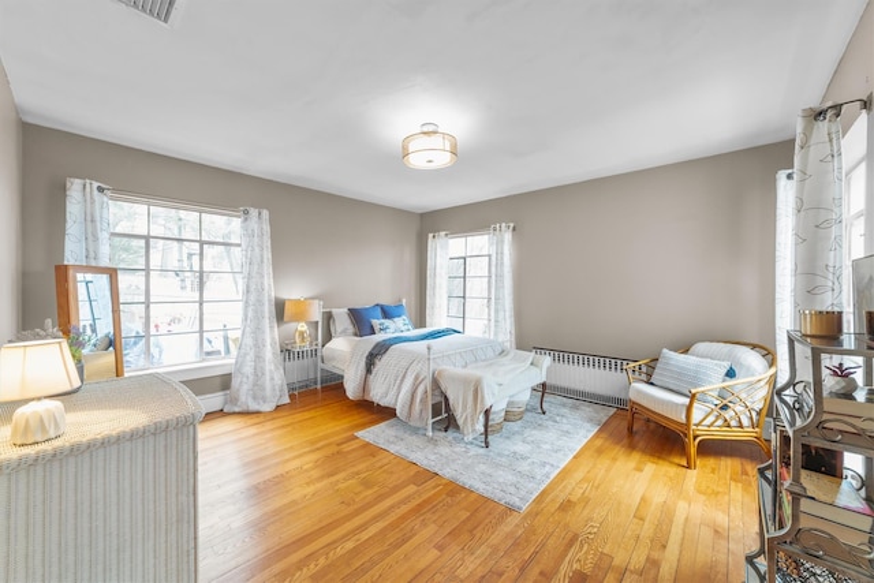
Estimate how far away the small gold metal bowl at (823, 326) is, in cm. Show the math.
Endpoints: (799, 323), (843, 324)
Real span ≈ 15.3 cm
Span in the image = √((843 - 799)² + (324 - 323)²) = 44 px
Focal length ≈ 350 px
Depth = focal length · real span / span in the image = 350 · 15.3 / 44 = 121.7 cm
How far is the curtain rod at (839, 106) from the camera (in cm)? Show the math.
Endpoints: (812, 115), (871, 101)
Real span ≈ 29.1 cm
Span in the image = √((871 - 812)² + (115 - 101)²) = 61 px
Depth = focal length · real span / span in the image = 350 · 29.1 / 61 = 167.0 cm
